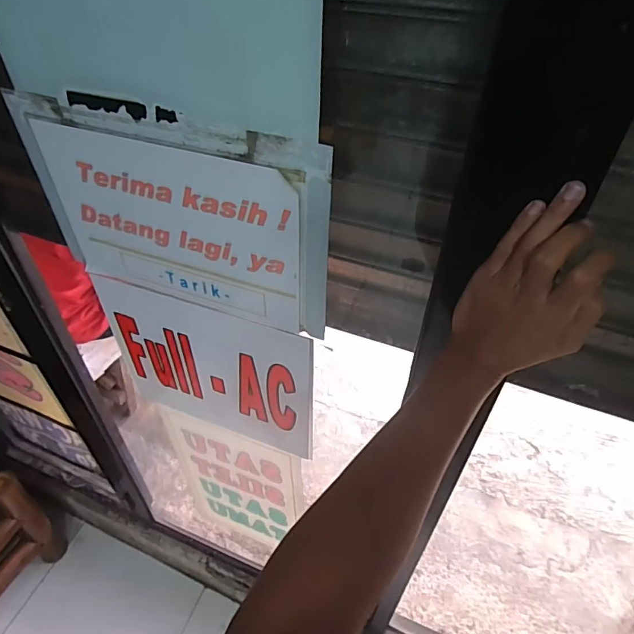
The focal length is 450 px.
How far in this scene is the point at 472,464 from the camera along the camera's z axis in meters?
1.597

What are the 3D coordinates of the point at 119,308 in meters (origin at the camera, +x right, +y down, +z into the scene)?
(-0.296, -0.013, 0.669)

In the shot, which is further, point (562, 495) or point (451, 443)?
point (562, 495)

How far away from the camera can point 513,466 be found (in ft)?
5.293

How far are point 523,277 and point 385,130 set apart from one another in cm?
24.2

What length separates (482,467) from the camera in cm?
159.4

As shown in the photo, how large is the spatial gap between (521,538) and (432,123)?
4.713ft

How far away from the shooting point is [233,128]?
0.408 m

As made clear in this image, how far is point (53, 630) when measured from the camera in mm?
1332

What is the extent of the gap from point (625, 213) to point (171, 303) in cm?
54.4

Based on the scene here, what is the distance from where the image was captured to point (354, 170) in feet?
1.756

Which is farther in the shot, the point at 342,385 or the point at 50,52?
the point at 342,385

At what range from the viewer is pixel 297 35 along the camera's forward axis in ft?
1.091

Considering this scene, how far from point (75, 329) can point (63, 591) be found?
799mm

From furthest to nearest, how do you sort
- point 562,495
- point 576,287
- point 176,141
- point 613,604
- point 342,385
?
point 342,385
point 562,495
point 613,604
point 176,141
point 576,287

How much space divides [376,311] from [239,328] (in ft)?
0.659

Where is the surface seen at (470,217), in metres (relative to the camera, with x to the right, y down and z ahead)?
(0.127, -0.083, 0.370)

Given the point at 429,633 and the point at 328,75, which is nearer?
the point at 328,75

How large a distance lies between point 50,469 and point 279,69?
1497 mm

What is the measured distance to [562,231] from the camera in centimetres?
32.3

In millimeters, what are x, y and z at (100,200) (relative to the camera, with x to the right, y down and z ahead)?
(-259, -140, 531)

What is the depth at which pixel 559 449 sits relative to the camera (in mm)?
1672

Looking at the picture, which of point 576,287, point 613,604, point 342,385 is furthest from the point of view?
point 342,385
